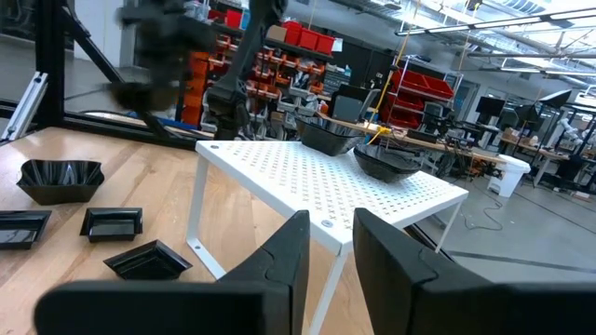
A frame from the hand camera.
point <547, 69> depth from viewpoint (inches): 175.6
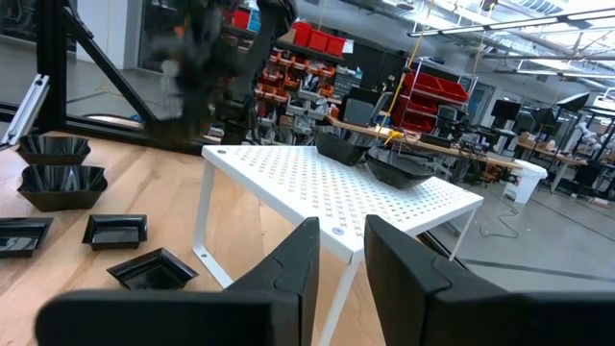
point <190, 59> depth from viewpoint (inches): 17.5
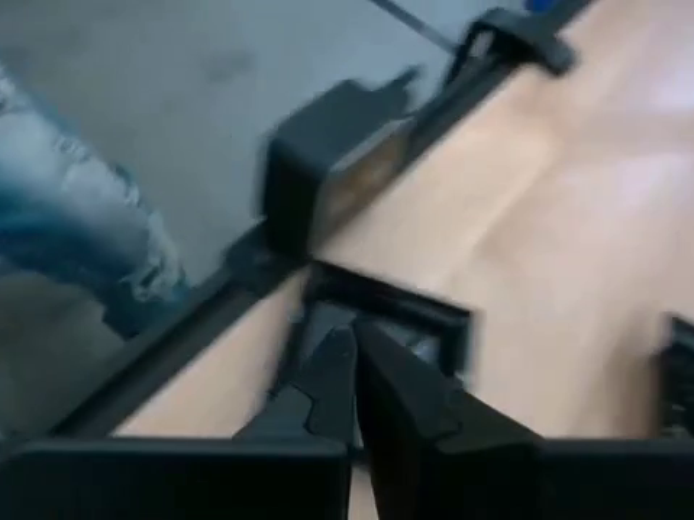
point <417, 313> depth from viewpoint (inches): 6.6
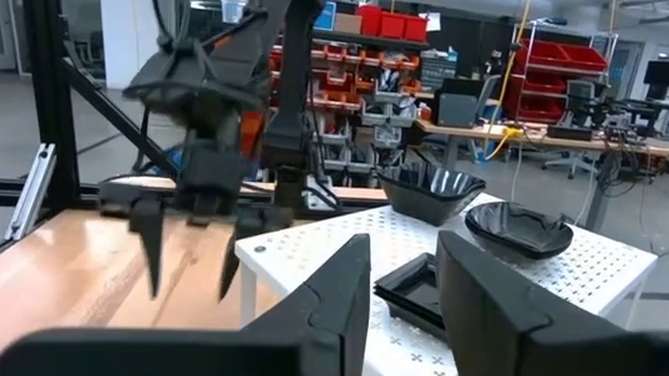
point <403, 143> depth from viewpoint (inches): 98.0
